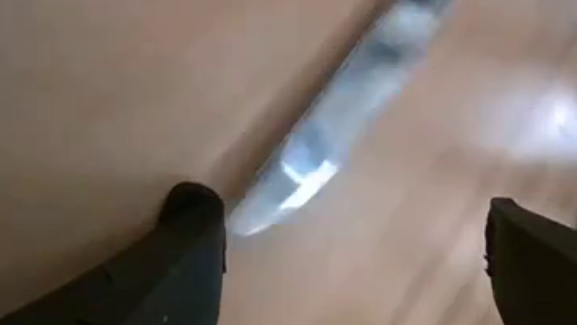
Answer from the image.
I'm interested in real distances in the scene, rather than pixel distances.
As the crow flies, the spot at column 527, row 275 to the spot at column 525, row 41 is 15.1 cm.
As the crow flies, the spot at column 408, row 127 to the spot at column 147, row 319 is 11.0 cm.
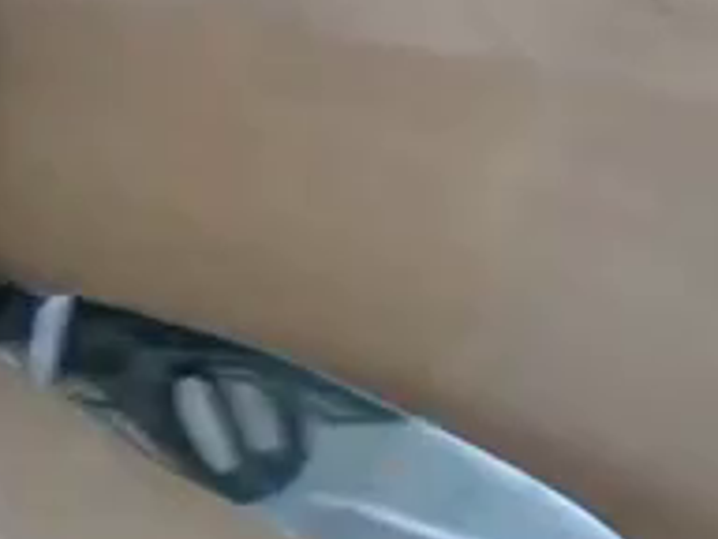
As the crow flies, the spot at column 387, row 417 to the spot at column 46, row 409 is 6.7 cm.
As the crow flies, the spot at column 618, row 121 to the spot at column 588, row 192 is 0.8 cm.
